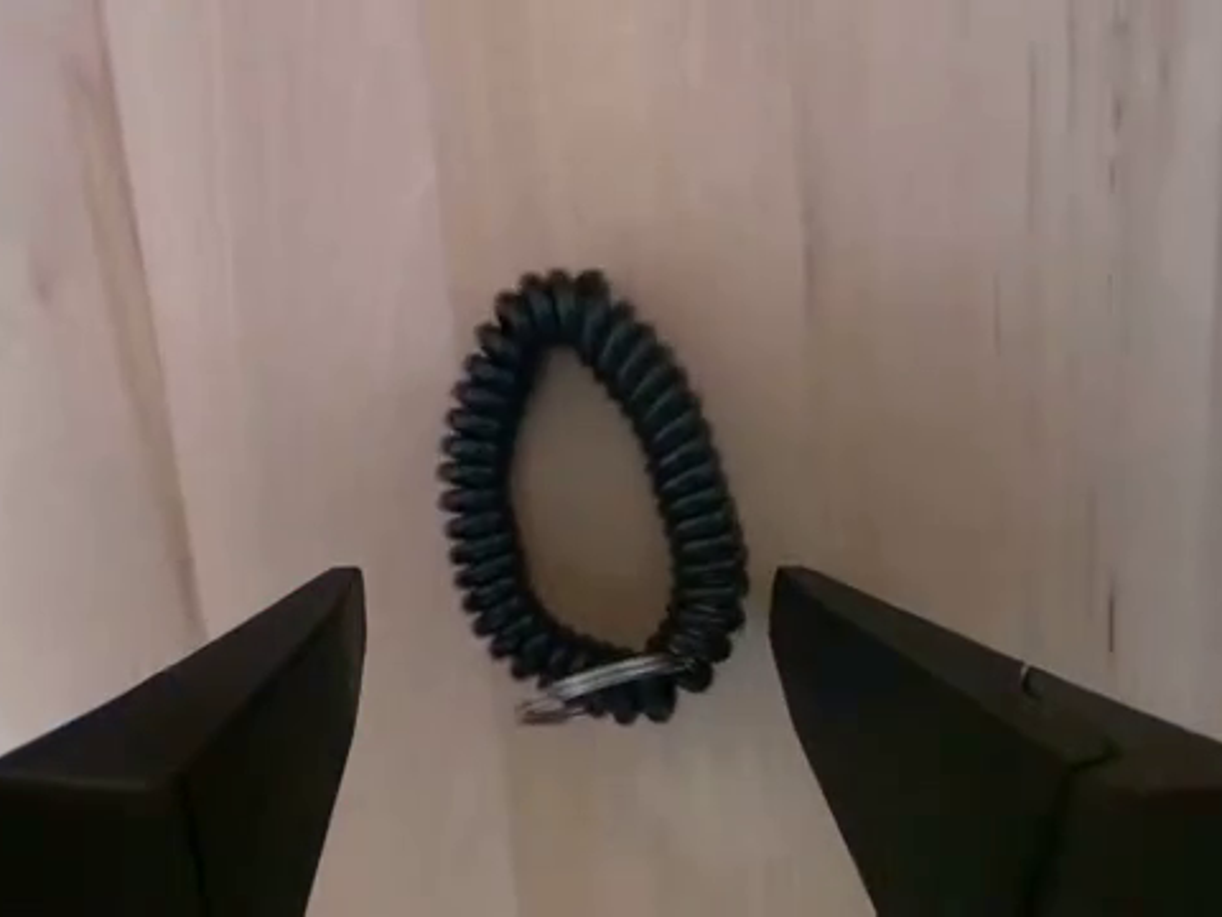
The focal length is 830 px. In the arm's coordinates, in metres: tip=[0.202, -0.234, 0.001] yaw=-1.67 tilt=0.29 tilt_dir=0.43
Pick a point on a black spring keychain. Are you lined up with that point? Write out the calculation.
Black spring keychain: at (602, 678)
Going straight down, the gripper lands at: (577, 595)
Error right in the image: about 0.004 m
Error up in the image: about -0.010 m
Image right, in the arm's axes = (cos(yaw), sin(yaw)) = (cos(-1.67), sin(-1.67)) = (-0.099, -0.995)
Image up, in the arm's axes = (-sin(yaw), cos(yaw)) = (0.995, -0.099)
Move = error right * image right + error up * image up = 0.004 * (-0.099, -0.995) + (-0.010) * (0.995, -0.099) = (-0.010, -0.003) m
Target = tip + move = (0.202, -0.234) + (-0.010, -0.003) = (0.192, -0.237) m
Length of the move = sqrt((-0.010)^2 + (-0.003)^2) = 0.010 m
Lined up (within 0.02 m)? 0.010 < 0.02, so yes
